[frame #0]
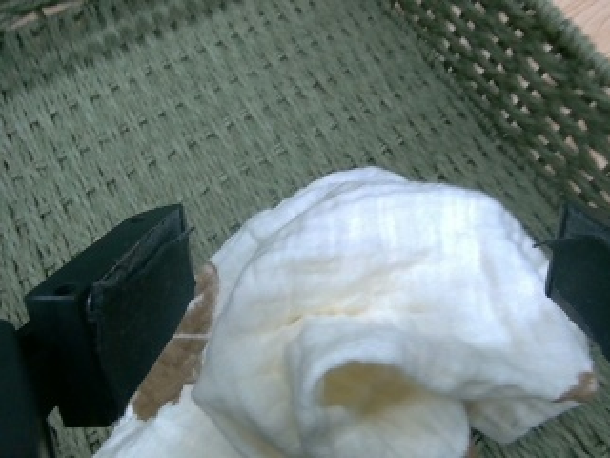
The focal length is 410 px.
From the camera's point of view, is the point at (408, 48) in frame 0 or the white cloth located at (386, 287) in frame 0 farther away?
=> Farther: the point at (408, 48) in frame 0
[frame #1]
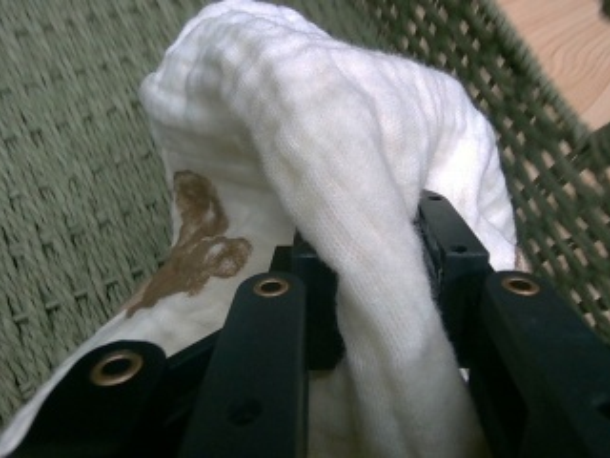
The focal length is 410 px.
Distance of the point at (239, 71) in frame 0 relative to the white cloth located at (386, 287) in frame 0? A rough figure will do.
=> They're about 6 inches apart.
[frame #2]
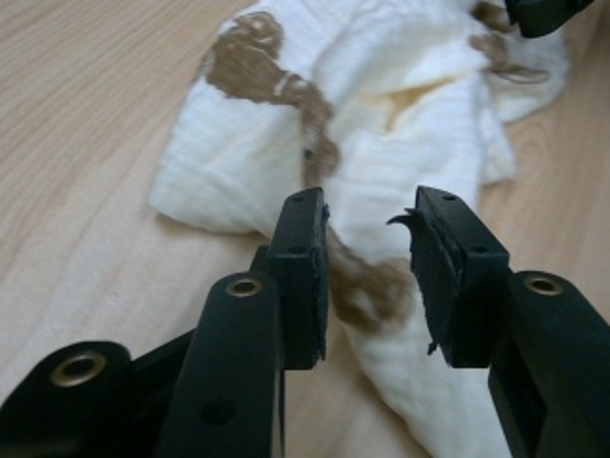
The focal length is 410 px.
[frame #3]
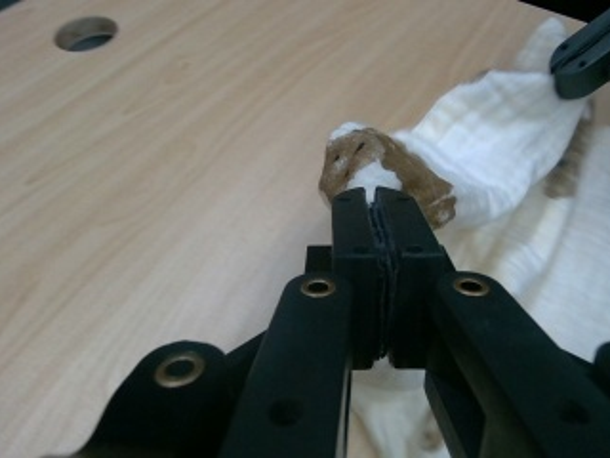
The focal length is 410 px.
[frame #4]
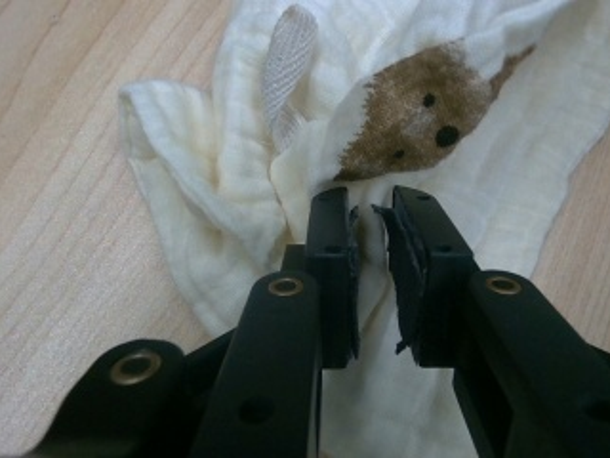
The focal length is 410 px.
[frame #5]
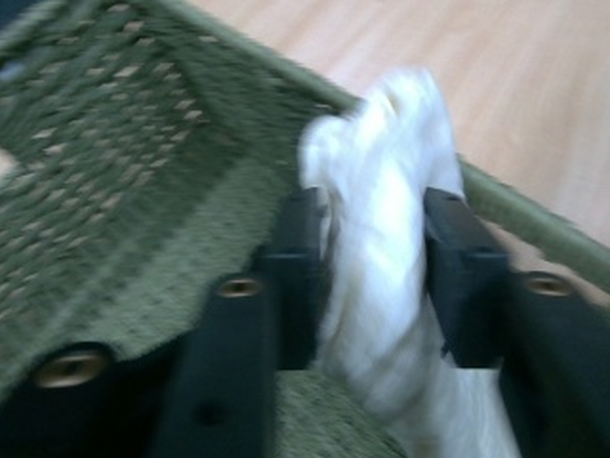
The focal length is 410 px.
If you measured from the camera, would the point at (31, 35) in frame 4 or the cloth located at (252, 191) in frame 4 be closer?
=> The cloth located at (252, 191) in frame 4, I think.
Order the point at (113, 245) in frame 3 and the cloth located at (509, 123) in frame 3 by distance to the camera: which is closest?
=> Going with the cloth located at (509, 123) in frame 3.
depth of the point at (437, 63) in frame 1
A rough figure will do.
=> The depth is 8 inches.
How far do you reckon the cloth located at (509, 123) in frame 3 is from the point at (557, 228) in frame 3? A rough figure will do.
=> Straight line: 3 inches.
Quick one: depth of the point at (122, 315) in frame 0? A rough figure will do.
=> Depth: 3 inches.
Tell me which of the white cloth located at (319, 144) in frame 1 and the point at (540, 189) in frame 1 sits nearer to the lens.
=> The white cloth located at (319, 144) in frame 1 is the nearer one.
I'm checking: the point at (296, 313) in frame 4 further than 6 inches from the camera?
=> No
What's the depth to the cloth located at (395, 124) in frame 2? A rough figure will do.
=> The depth is 5 inches.
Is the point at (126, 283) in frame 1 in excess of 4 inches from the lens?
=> Yes
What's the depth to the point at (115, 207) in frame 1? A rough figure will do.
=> Somewhere near 7 inches.
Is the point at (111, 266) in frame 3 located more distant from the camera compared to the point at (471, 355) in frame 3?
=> Yes
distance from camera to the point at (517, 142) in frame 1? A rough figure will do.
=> 7 inches.
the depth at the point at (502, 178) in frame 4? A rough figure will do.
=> About 5 inches from the camera.
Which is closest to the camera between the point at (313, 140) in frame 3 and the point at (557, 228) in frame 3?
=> Looks like the point at (557, 228) in frame 3.
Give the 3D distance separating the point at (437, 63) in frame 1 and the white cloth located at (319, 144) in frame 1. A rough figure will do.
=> 5 inches or so.
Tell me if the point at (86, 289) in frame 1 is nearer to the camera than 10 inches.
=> Yes
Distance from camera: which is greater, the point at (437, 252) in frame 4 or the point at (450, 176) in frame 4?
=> The point at (450, 176) in frame 4 is further.
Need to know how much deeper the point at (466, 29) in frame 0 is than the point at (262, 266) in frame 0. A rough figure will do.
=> The gap is 2 inches.
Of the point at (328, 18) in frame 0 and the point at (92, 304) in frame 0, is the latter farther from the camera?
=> No
